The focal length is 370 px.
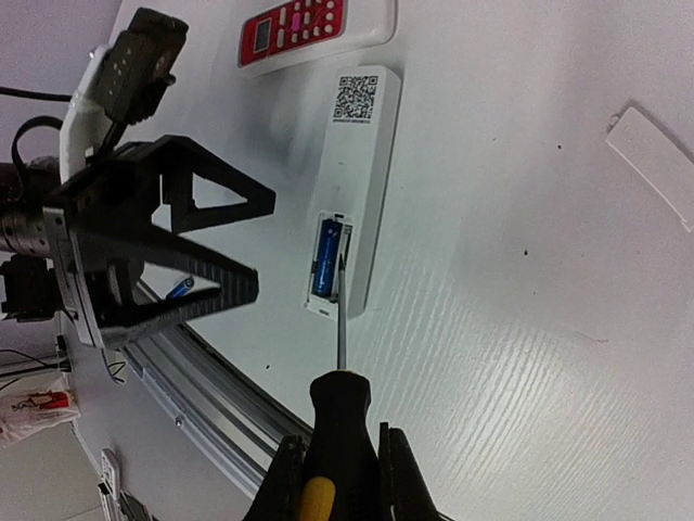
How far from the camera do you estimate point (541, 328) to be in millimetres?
167

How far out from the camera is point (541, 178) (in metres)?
0.163

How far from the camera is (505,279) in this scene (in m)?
0.177

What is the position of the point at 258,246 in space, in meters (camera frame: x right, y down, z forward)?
(-0.061, -0.011, 0.275)

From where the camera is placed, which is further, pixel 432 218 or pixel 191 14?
pixel 191 14

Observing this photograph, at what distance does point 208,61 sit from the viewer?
0.998 ft

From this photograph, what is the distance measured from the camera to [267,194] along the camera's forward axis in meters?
0.231

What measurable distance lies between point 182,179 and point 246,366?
159mm

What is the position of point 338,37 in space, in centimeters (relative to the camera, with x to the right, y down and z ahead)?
(0.0, -13.9, 20.3)

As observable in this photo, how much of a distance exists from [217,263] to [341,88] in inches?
4.92

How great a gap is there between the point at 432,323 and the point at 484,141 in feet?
0.338

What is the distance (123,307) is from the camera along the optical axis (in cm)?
14.6

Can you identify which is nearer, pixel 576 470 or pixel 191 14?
pixel 576 470

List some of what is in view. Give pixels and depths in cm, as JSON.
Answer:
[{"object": "black-and-yellow screwdriver", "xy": [338, 424], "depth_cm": 8.7}, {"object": "detached white battery cover", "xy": [651, 163], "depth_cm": 12.9}, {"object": "red-faced remote", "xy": [309, 26], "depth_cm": 21.4}]

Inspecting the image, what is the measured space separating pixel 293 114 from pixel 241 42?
8.1 centimetres

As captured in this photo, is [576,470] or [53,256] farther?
[576,470]

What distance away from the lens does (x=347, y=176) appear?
7.97 inches

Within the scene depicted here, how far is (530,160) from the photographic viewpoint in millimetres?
165
